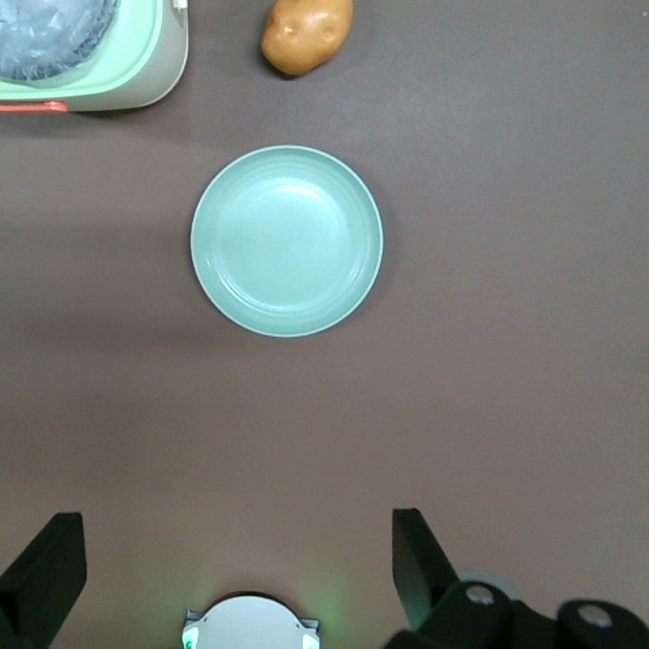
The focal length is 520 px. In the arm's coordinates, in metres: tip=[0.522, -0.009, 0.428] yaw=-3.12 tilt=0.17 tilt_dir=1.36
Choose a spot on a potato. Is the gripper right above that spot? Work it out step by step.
Potato: pixel (304, 30)
Where the gripper would land: (283, 259)
Gap right in the image ≈ 0.025 m
Gap up in the image ≈ 0.210 m
Image right, in the arm's axes = (cos(yaw), sin(yaw)) = (cos(-3.12), sin(-3.12)) = (-1.000, -0.022)
Image up, in the arm's axes = (-sin(yaw), cos(yaw)) = (0.022, -1.000)
Move = gap right · image right + gap up · image up = 0.025 · (-1.000, -0.022) + 0.210 · (0.022, -1.000) = (-0.020, -0.211) m
Target = tip + move = (0.522, -0.009) + (-0.020, -0.211) = (0.502, -0.220) m
Distance to move = √((-0.020)² + (-0.211)²) = 0.212 m
Lined up (within 0.02 m)? 0.212 ≥ 0.02, so no
